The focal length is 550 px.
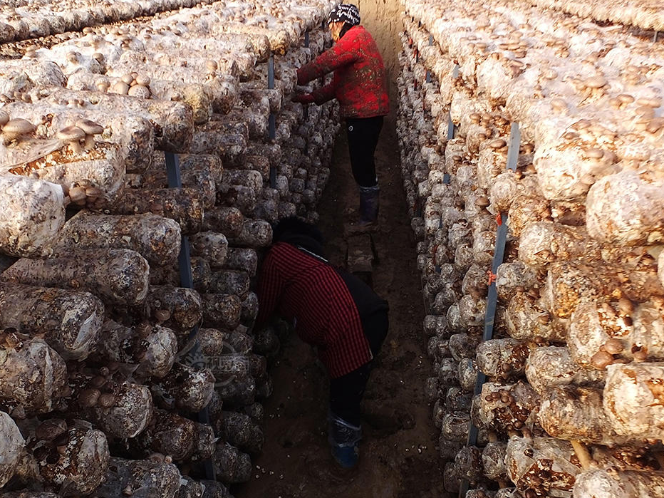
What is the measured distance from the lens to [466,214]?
154 inches

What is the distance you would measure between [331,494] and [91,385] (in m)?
2.36

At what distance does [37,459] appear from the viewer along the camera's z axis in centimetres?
165

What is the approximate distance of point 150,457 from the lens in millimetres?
2348

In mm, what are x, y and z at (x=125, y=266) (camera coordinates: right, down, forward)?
(-776, 64, 2057)

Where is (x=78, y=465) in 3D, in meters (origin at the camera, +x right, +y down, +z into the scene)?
(-0.78, 0.66, 1.67)

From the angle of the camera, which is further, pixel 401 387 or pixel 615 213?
pixel 401 387

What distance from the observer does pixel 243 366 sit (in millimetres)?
3543

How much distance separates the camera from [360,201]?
721 cm

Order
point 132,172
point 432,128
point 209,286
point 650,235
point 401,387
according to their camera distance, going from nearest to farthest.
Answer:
point 650,235 → point 132,172 → point 209,286 → point 401,387 → point 432,128

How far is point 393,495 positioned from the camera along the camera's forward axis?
3.83 meters

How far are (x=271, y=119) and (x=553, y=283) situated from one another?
3.80m

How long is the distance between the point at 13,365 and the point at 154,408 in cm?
120

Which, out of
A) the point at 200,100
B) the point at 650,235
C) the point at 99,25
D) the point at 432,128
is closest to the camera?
the point at 650,235

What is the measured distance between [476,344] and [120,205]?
2347 mm

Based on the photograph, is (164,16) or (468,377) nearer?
(468,377)

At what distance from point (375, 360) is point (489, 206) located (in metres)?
1.95

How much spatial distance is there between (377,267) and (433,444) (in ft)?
8.35

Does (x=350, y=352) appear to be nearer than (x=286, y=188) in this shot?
Yes

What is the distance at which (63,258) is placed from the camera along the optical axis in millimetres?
2165

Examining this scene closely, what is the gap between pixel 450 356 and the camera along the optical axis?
4.12 meters

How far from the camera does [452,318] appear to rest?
3.74m

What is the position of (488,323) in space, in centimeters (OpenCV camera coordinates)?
(91, 43, 319)
